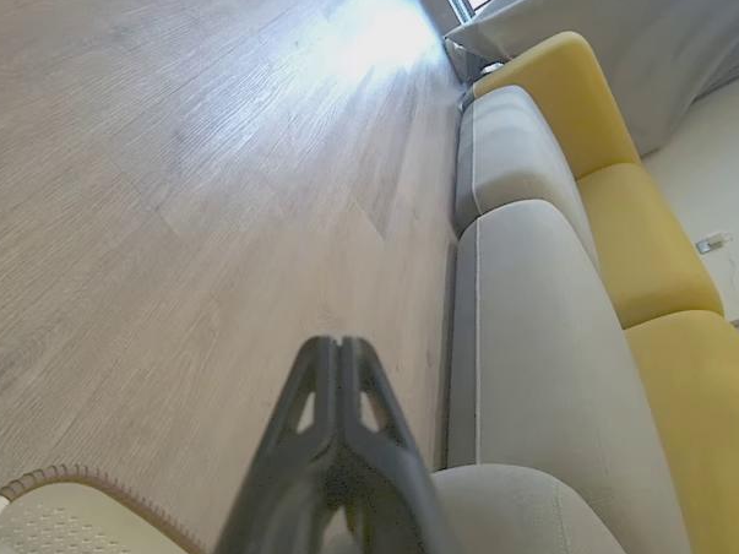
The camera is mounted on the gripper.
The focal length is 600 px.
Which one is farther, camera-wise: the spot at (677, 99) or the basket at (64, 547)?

the spot at (677, 99)

